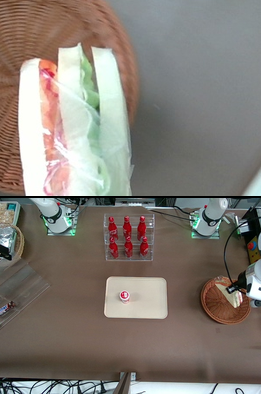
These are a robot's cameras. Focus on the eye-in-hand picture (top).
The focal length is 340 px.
Identify the one closer to the camera: the sandwich located at (x=75, y=165) or the spot at (x=23, y=3). -> the sandwich located at (x=75, y=165)
Between the spot at (x=152, y=88) and the sandwich located at (x=75, y=165), what's the distance in centimeters? -> ~34.8 cm
Need depth of the spot at (x=197, y=12) from the camera. Use centimeters. -> ~45.0 cm
between the spot at (x=116, y=94) and the spot at (x=149, y=151) which is further from camera -> the spot at (x=149, y=151)
Estimate how far from the lens the spot at (x=21, y=22) is. Use centimeters. -> ~43.9 cm
How far off is the spot at (x=152, y=88) from whoever took this picture in centimeters? -> ~46.8 cm
Quick check: how far is the spot at (x=101, y=154) from the spot at (x=197, y=12) in centimeters? -> ~36.0 cm
Estimate the distance between the camera and the spot at (x=101, y=154). Use centimeters. -> ~13.1 cm
